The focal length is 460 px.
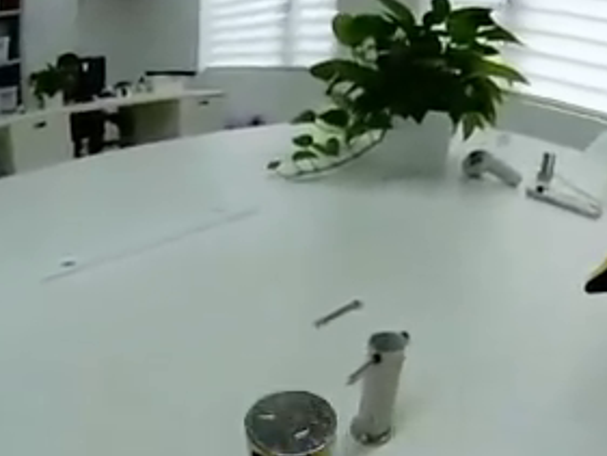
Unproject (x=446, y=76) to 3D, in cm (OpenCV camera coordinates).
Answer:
(25.7, -28.0, 77.5)

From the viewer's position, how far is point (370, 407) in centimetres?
23.3

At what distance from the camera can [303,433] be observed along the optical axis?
90 millimetres

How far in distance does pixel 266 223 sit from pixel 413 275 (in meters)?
0.206

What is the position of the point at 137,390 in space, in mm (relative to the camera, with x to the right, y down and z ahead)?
(-108, 103, 269)

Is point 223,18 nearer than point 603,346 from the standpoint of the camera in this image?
No

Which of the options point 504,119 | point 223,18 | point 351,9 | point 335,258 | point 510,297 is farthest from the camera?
point 223,18

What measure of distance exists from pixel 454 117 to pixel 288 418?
2.609 feet

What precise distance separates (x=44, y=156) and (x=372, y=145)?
2.419 meters

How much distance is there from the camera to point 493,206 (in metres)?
0.711

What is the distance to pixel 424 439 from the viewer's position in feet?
0.788

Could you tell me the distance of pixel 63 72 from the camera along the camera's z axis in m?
2.816

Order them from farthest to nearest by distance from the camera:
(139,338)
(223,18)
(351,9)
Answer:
(223,18) → (351,9) → (139,338)

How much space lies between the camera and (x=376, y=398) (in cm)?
22.9

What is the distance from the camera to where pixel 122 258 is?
0.460 metres

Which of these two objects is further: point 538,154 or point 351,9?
point 351,9

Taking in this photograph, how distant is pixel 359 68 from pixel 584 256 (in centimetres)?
49.1

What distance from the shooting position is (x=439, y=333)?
1.149ft

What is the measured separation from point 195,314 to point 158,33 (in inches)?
192.25

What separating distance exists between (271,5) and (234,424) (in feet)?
12.065

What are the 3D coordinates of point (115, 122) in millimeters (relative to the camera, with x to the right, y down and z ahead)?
(-1671, -1002, 3828)

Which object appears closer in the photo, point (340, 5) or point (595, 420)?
point (595, 420)

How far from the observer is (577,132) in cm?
199.8
